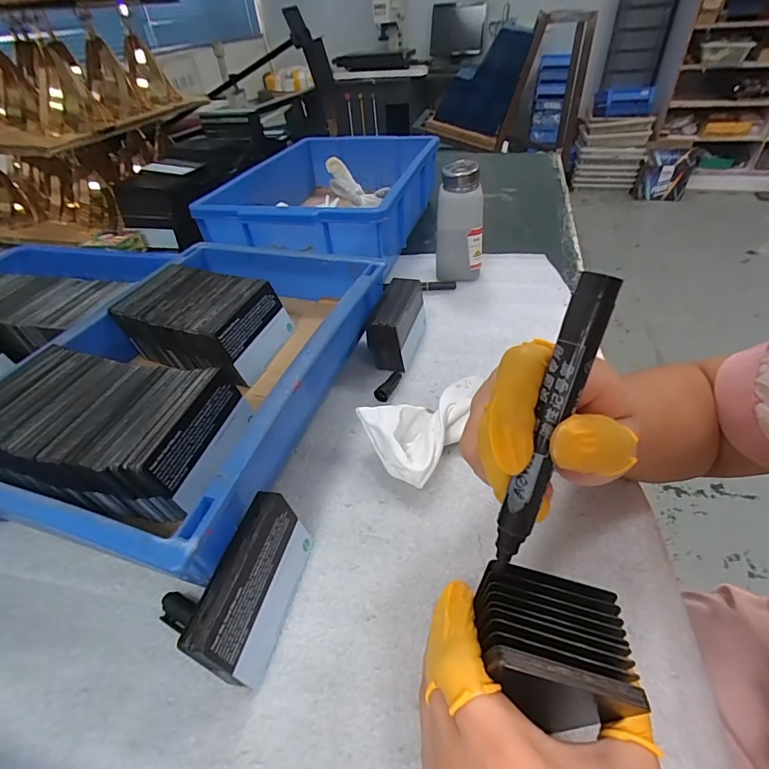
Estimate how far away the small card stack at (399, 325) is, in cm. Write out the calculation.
Edge pixels: (418, 279), (379, 370)
Real size ≈ 9.8 cm
Apparent size = √((418 − 379)² + (370 − 279)²) = 99 px
Focal length ≈ 430 px
Distance = focal length × real size / apparent size = 430 × 9.8 / 99 = 42.6 cm
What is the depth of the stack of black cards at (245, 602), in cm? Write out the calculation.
Edge pixels: (293, 510), (209, 670)
Real size ≈ 10.0 cm
Apparent size = √((293 − 209)² + (670 − 510)²) = 181 px
Distance = focal length × real size / apparent size = 430 × 10.0 / 181 = 23.8 cm
